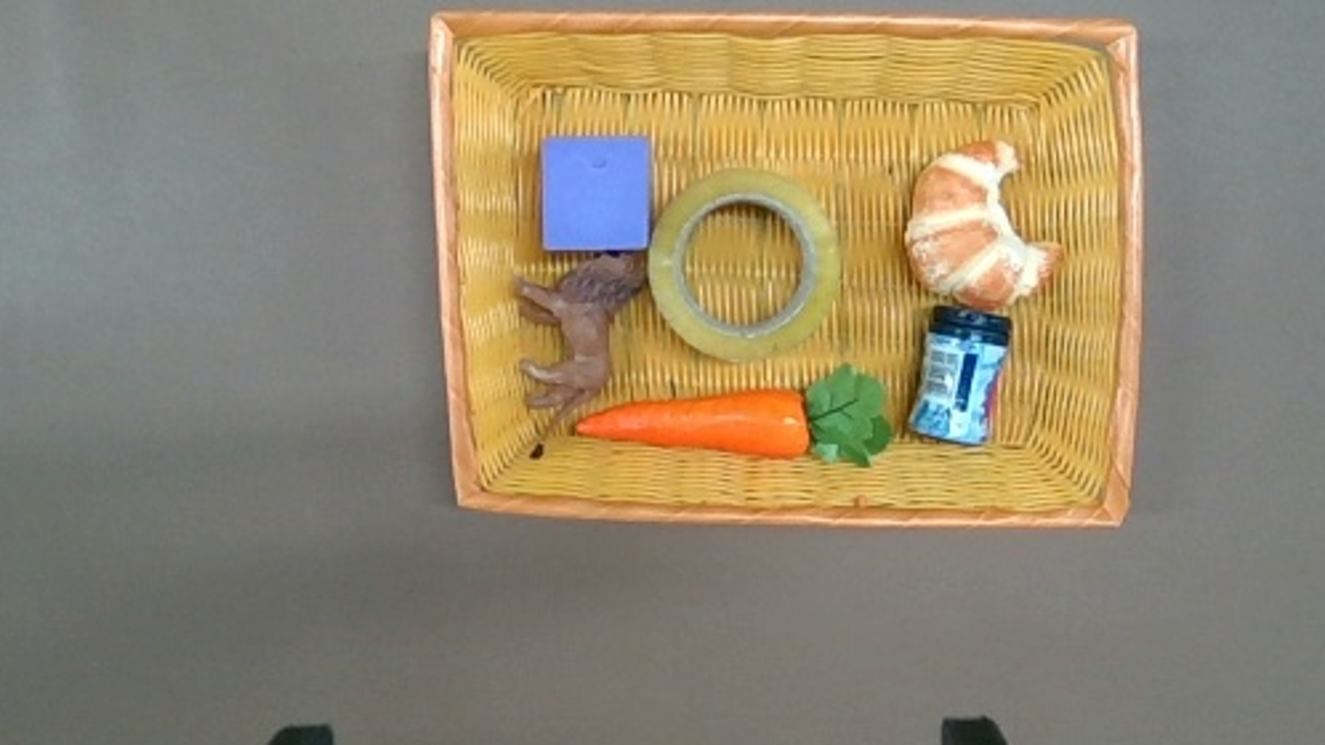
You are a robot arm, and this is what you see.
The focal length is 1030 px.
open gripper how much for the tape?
0.114 m
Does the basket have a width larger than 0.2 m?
Yep.
